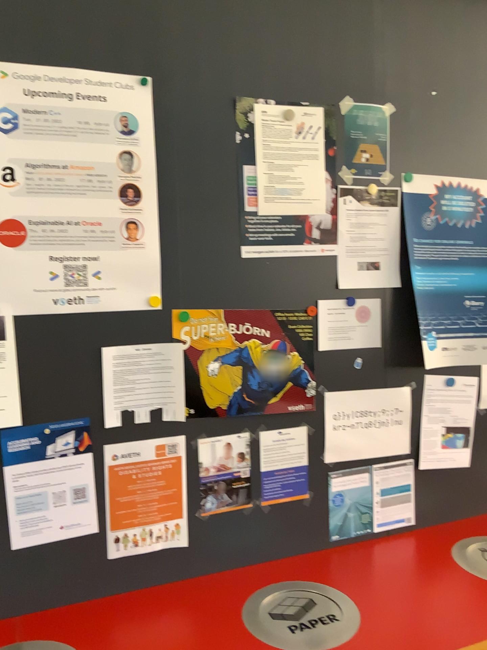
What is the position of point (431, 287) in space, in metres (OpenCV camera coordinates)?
(0.59, -0.10, 1.68)

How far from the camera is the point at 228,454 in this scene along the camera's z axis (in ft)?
4.89

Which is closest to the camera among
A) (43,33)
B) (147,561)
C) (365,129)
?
(43,33)

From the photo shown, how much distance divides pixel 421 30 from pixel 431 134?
1.01 feet

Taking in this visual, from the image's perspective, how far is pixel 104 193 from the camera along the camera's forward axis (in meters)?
1.33

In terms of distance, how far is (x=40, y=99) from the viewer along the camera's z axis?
1268 mm

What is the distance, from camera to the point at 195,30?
1.39 meters

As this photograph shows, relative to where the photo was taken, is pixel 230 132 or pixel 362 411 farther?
pixel 362 411

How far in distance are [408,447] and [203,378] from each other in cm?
71

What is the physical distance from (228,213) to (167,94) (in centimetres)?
34

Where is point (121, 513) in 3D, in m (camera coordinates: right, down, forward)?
(-0.31, 0.50, 1.39)

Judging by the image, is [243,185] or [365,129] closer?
[243,185]

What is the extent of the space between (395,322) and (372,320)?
8 centimetres

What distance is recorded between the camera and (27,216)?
4.19ft

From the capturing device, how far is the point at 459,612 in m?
1.28

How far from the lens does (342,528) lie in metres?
1.63

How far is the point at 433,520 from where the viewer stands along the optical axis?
1.74 metres

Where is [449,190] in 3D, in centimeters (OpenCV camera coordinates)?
(64, -40, 169)

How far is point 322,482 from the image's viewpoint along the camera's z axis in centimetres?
159

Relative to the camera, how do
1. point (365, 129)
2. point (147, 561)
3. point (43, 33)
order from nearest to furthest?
point (43, 33), point (147, 561), point (365, 129)

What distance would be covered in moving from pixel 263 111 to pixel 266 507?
110 centimetres

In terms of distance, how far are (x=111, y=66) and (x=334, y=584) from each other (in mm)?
1426

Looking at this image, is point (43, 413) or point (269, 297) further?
point (269, 297)
